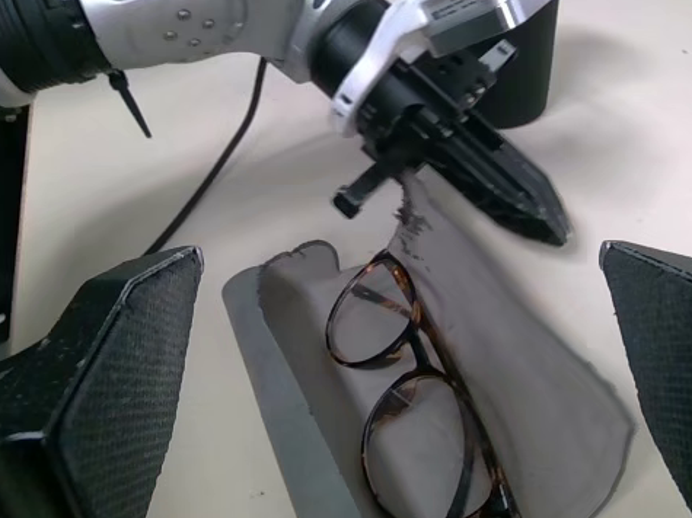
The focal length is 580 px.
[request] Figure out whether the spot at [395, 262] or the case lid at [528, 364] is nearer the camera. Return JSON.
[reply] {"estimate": "case lid at [528, 364]"}
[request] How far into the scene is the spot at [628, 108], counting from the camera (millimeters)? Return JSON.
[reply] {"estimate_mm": 342}
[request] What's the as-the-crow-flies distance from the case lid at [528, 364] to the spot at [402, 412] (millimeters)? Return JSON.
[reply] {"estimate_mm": 51}
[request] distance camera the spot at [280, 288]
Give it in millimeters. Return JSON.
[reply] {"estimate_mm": 255}
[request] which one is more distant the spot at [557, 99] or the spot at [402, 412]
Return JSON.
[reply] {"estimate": "spot at [557, 99]"}
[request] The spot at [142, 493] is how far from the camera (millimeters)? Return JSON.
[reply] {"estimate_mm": 75}
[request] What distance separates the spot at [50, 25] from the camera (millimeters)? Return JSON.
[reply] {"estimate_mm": 220}
